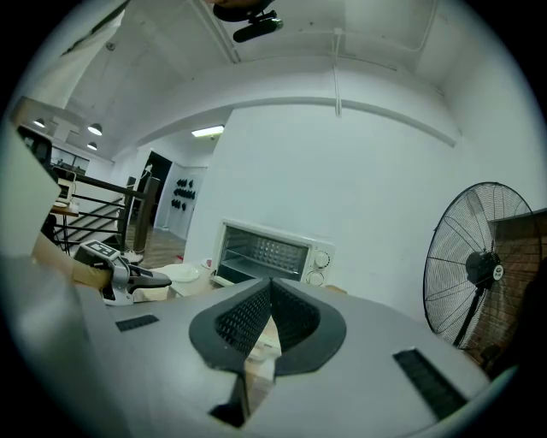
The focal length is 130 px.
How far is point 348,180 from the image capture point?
69.7 centimetres

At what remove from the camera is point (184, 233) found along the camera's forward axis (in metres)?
3.215

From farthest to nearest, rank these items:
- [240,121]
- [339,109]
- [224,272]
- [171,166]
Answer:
[171,166], [240,121], [339,109], [224,272]

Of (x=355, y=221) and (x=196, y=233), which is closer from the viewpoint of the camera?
(x=355, y=221)

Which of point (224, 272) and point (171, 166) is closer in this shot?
point (224, 272)

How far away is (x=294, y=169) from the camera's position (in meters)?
0.791

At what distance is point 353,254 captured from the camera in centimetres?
63.4

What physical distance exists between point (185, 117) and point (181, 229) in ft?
10.008

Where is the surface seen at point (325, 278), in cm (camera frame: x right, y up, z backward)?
(14.9, -18.8, -34.5)

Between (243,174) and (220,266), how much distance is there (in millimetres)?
646

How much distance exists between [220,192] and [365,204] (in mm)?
969

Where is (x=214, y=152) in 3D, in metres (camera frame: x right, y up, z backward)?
(-0.516, 0.537, -1.005)

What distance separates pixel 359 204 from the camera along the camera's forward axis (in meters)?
0.663

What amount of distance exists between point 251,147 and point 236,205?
0.456 m

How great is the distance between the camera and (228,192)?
35.18 inches

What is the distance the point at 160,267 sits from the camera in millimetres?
1478

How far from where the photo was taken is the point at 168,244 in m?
2.449

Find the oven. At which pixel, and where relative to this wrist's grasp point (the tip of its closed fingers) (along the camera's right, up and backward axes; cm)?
(266, 254), offset (-3.4, -14.6, -52.3)
